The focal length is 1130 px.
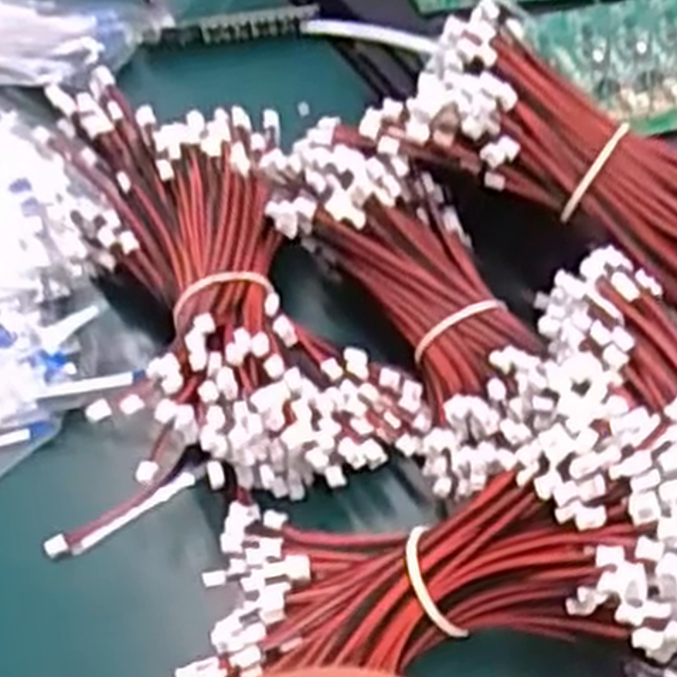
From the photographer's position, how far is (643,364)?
1.133ft

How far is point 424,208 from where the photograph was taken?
1.409ft

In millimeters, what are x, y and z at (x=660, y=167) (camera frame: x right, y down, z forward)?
(112, -59, 396)

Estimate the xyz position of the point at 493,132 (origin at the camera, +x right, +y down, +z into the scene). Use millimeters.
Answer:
(55, -71, 404)

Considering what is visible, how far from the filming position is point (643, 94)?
19.15 inches

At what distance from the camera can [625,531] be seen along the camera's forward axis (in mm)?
308

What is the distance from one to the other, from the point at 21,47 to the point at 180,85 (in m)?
0.071

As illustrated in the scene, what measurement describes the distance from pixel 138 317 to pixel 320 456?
133 millimetres

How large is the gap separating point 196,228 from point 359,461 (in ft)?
0.369

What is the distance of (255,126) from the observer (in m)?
0.488

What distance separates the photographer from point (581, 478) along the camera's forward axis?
1.031 ft

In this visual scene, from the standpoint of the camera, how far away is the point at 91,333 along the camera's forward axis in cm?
45.4

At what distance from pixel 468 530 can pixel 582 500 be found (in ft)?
0.125

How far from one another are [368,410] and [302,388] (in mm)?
27

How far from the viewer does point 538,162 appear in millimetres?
409

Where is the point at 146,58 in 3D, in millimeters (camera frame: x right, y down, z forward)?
(-85, -125, 566)

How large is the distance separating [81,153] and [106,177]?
13 millimetres

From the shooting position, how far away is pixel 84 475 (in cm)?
43.5
